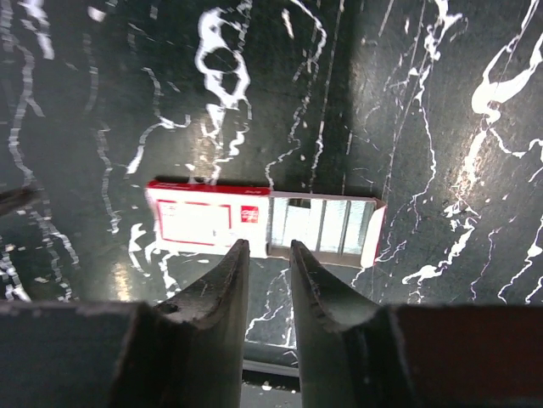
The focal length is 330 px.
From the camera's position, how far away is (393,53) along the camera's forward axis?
0.149 meters

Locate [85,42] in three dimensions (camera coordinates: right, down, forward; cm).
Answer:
(-9.3, -8.1, 16.2)

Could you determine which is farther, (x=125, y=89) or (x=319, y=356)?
(x=125, y=89)

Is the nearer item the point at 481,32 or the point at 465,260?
the point at 481,32

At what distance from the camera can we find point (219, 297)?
8.5 centimetres

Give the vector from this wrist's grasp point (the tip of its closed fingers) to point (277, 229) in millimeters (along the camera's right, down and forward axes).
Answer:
(3, -7, 36)

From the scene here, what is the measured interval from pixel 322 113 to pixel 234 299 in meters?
0.106

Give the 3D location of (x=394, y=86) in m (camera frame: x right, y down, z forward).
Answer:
(0.056, -0.057, 0.155)

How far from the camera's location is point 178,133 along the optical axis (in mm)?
176

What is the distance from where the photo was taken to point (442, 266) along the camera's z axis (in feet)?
0.632

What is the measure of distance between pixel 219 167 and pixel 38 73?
105mm

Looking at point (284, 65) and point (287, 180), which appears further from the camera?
point (287, 180)

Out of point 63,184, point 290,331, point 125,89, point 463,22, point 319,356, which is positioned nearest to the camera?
point 319,356

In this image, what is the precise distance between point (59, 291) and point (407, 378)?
10.55 inches

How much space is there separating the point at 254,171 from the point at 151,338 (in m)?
0.143

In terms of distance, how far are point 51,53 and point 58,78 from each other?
12 mm

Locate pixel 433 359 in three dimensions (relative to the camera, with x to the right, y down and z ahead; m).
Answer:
(0.015, 0.014, 0.031)

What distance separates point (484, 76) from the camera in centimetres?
14.8

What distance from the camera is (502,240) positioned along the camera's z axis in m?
0.181

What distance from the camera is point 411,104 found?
15.7 cm

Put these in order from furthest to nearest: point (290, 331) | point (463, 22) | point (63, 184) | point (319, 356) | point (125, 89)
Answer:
1. point (290, 331)
2. point (63, 184)
3. point (125, 89)
4. point (463, 22)
5. point (319, 356)

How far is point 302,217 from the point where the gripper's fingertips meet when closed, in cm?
3.9

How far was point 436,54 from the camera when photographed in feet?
0.483

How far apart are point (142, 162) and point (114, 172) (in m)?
0.019

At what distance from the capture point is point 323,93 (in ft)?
0.524

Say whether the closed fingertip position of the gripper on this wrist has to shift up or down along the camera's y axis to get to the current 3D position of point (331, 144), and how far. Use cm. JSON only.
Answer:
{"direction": "up", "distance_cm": 5.1}

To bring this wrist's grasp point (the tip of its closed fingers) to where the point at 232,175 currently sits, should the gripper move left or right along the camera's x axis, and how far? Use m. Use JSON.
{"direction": "left", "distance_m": 0.022}
